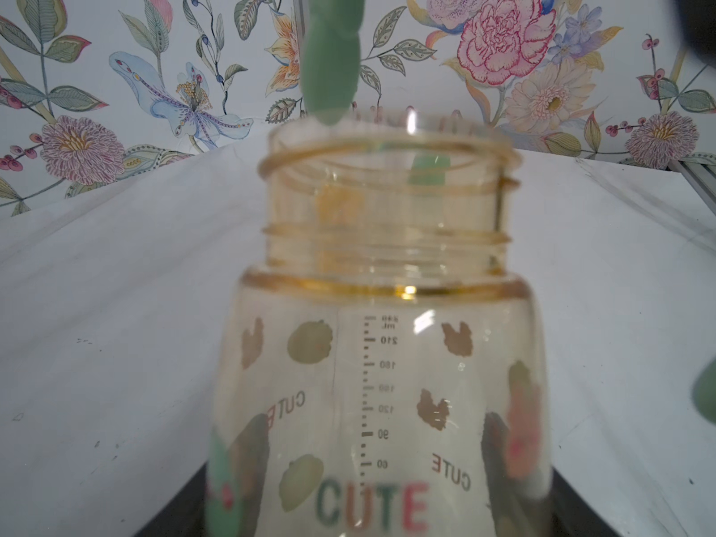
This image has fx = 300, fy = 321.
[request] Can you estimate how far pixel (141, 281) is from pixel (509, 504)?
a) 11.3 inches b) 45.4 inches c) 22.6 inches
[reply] a) 11.3 inches
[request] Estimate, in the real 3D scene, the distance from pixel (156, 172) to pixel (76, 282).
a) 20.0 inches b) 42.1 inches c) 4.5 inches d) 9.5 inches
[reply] d) 9.5 inches
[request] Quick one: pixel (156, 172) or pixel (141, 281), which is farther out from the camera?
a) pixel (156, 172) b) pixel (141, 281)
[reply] a) pixel (156, 172)
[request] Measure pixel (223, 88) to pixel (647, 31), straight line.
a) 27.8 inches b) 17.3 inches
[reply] a) 27.8 inches
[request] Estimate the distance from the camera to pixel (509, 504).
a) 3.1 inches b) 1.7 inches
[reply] a) 3.1 inches
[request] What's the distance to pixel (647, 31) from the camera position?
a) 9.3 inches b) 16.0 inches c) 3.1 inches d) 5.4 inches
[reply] b) 16.0 inches
